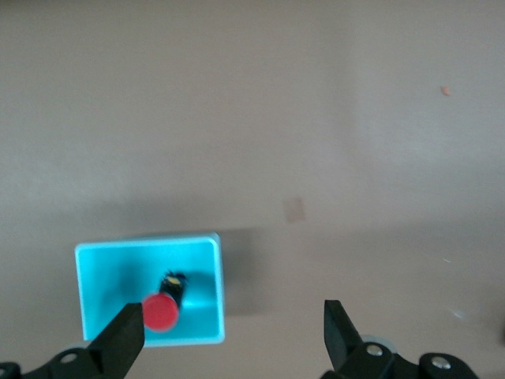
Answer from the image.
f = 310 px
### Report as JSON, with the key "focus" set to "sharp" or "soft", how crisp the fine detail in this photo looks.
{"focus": "soft"}

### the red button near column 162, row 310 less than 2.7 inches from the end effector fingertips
No.

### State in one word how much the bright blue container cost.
Unknown

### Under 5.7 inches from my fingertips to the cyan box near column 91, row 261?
No.

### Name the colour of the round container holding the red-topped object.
Bright blue, but it's rectangular, not round.

